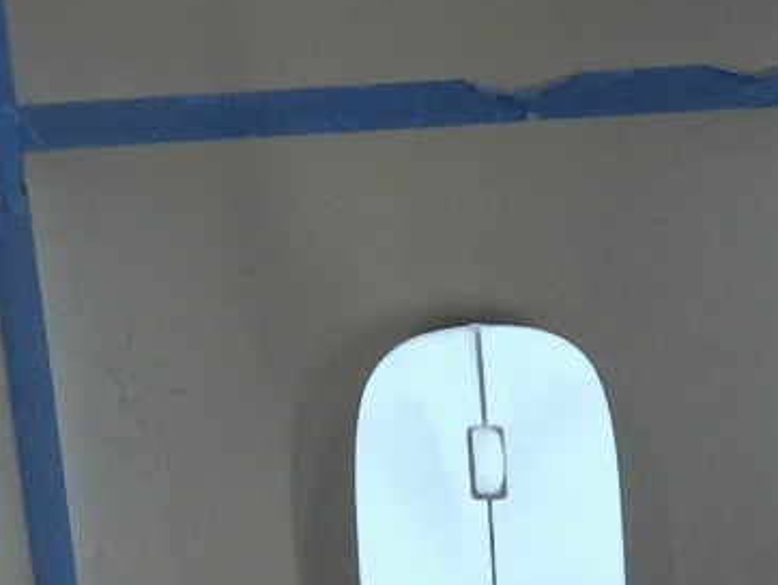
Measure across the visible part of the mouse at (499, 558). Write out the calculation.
Actual size: about 5.7 cm
Edge pixels: (360, 567), (624, 551)
Size in pixels = sqrt((624 - 360)^2 + (567 - 551)^2) = 264 px
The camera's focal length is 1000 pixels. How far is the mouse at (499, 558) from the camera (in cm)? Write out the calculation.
Distance from the camera = focal length * actual size / size in pixels = 1000 * 5.7 / 264 = 21.6 cm
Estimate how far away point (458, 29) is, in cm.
21.6
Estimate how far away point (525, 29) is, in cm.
21.7
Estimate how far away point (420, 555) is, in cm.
21.4
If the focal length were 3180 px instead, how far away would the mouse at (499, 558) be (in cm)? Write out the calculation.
Distance from the camera = focal length * actual size / size in pixels = 3180 * 5.7 / 264 = 68.7 cm
